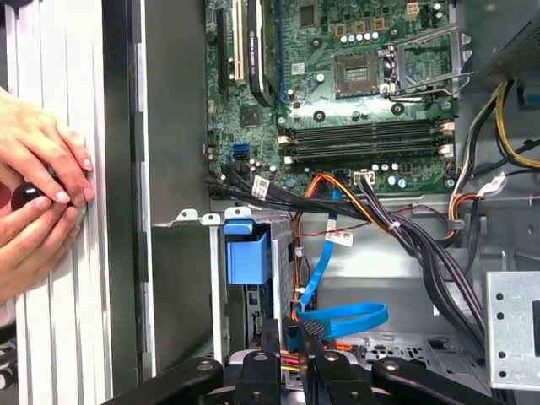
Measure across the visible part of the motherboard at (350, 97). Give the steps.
True span ≈ 24.6 cm
Edge pixels: (207, 97), (454, 97)
Apparent span = 454 − 207 = 247 px
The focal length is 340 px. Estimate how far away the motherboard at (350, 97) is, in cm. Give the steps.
Distance from the camera = focal length × true span ÷ apparent span = 340 × 24.6 ÷ 247 = 33.9 cm
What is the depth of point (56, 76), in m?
0.43
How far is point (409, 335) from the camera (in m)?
0.33
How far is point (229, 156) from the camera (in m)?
0.35
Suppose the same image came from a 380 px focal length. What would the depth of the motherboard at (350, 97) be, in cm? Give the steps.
Distance from the camera = focal length × true span ÷ apparent span = 380 × 24.6 ÷ 247 = 37.8 cm
